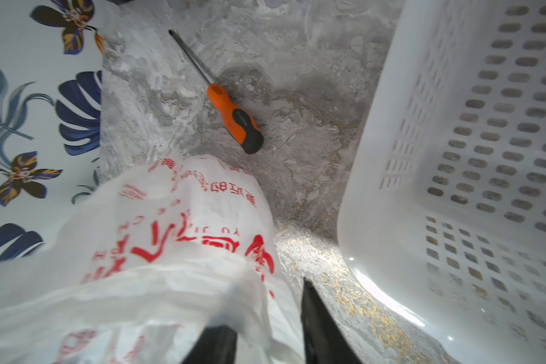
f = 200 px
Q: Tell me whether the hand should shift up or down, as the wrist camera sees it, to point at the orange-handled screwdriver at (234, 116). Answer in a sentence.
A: Going by the hand-eye camera, the hand must shift toward the orange-handled screwdriver at (234, 116) up.
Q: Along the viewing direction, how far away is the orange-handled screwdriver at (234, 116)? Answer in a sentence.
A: The photo places the orange-handled screwdriver at (234, 116) at a depth of 9.5 in.
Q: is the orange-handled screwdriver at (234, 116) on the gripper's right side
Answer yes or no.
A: no
